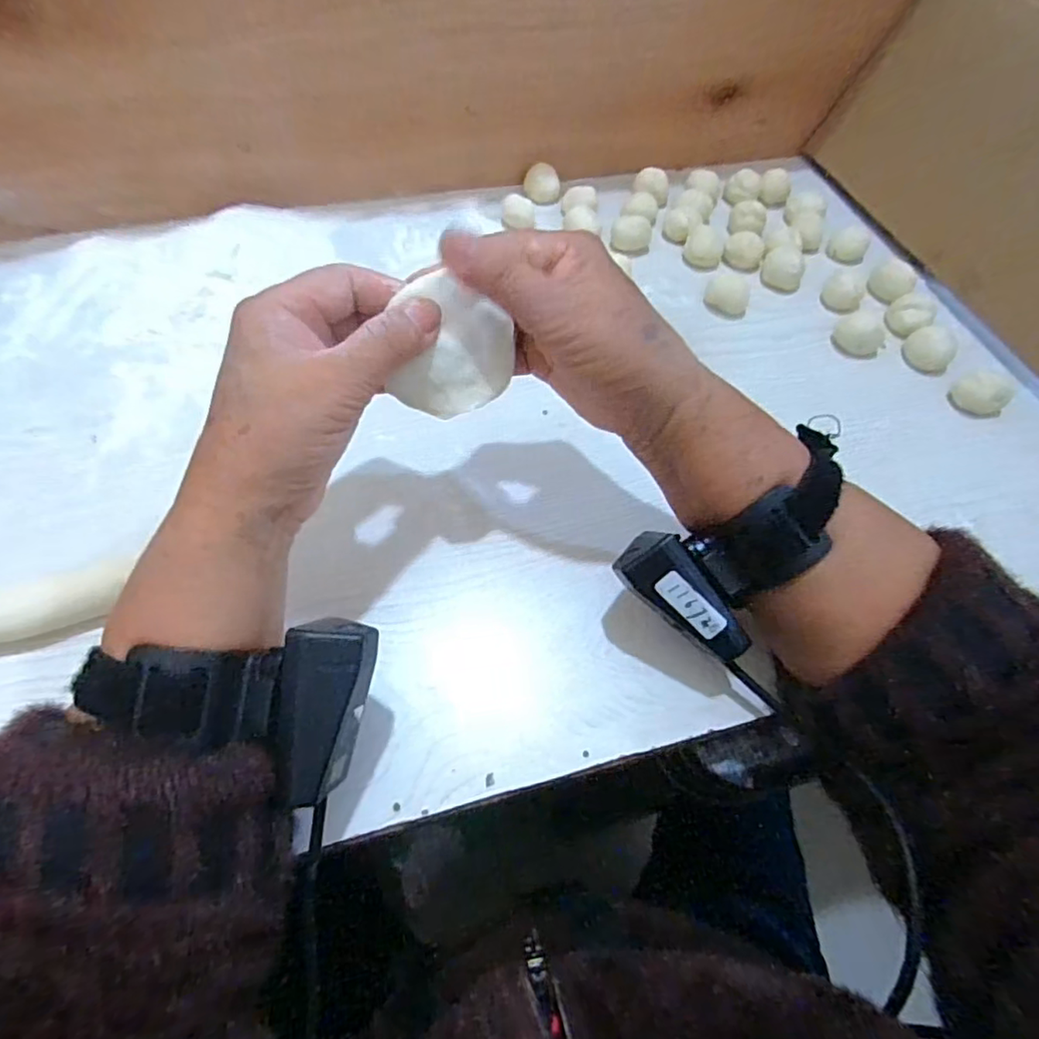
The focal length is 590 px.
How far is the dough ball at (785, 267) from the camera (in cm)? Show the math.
Edge pixels: (785, 245), (785, 294)
True size ≈ 3.8 cm
Size in pixels = 294 - 245 = 49 px
Distance from the camera = focal length * true size / size in pixels = 590 * 3.8 / 49 = 45.8 cm
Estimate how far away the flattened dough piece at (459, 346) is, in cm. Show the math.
Edge pixels: (444, 268), (444, 420)
True size ≈ 6.9 cm
Size in pixels = 420 - 268 = 152 px
Distance from the camera = focal length * true size / size in pixels = 590 * 6.9 / 152 = 26.8 cm
